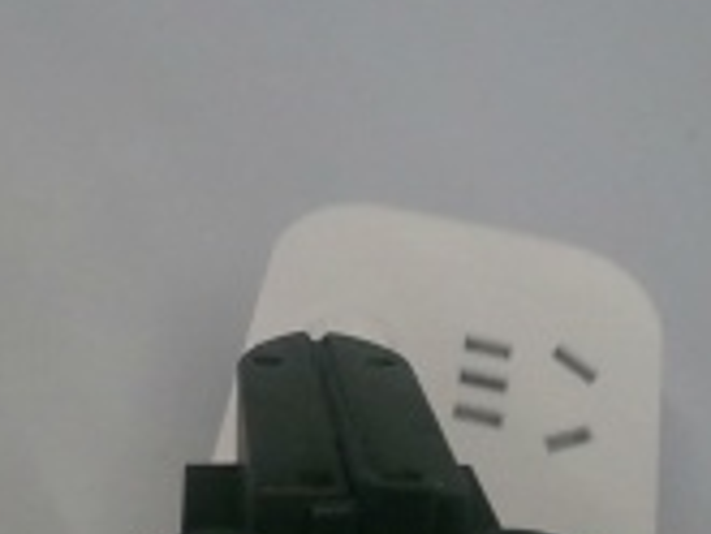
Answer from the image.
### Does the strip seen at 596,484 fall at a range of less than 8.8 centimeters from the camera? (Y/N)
N

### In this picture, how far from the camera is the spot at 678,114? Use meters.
The spot at 678,114 sits about 0.242 meters away.

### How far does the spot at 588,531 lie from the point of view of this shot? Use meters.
Its depth is about 0.142 meters.

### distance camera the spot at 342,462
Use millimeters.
Around 80 millimeters.

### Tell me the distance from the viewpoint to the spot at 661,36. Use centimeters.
25.8 centimeters, roughly.

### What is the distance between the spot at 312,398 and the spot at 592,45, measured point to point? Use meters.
Just about 0.185 meters.

